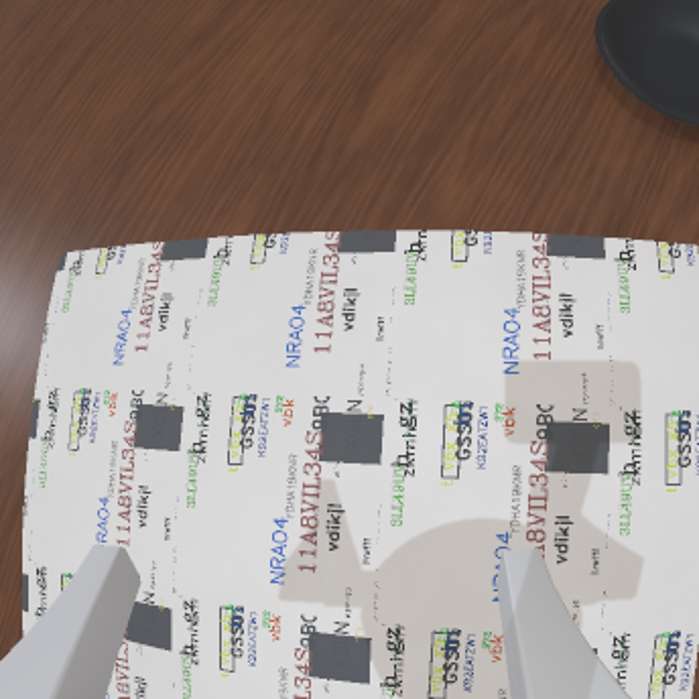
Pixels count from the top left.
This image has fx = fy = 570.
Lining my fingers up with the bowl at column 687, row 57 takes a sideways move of 15.6 cm right.
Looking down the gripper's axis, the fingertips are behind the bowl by 21.0 cm.
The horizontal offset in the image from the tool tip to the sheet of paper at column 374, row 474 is 0.7 cm right.
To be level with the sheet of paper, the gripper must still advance 9.0 cm.
